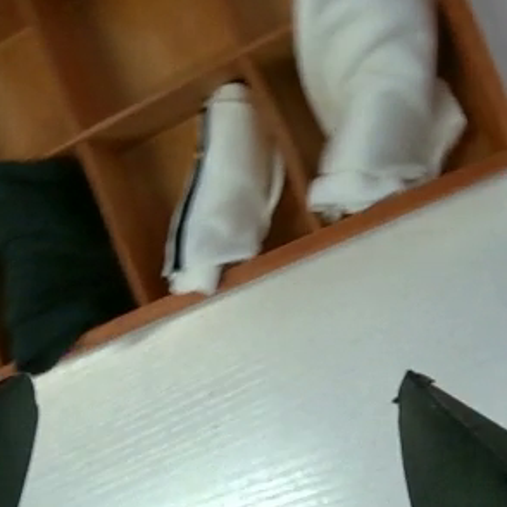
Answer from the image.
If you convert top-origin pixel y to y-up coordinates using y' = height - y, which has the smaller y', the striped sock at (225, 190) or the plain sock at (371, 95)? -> the striped sock
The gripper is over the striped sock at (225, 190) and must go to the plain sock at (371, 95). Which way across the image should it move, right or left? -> right
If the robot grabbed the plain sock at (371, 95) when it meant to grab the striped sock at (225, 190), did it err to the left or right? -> right
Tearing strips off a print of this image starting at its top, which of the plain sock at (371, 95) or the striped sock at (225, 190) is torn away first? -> the plain sock
